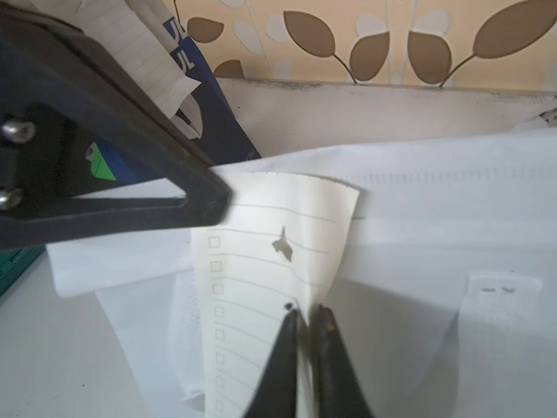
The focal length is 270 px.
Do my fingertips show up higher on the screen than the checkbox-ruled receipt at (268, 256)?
no
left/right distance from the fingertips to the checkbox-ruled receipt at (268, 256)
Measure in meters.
left 0.015 m
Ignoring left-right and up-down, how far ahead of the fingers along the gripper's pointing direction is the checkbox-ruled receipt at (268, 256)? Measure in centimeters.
2.5 cm
